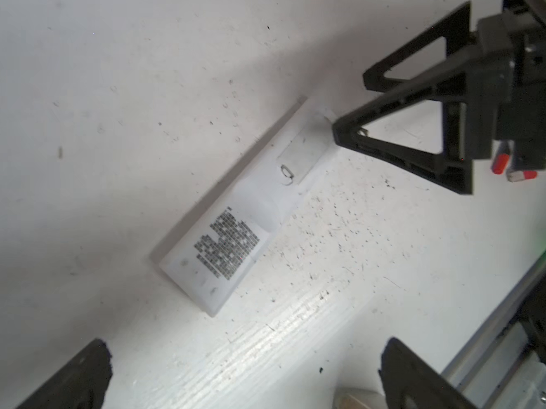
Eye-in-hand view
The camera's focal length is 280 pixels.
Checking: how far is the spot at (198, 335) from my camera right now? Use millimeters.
190 mm
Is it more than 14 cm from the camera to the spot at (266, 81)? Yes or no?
yes
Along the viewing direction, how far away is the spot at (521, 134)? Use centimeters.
14.8 cm
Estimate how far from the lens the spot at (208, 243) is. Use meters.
0.185 m
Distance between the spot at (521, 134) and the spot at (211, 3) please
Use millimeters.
238 mm
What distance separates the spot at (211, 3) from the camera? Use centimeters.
23.5 cm
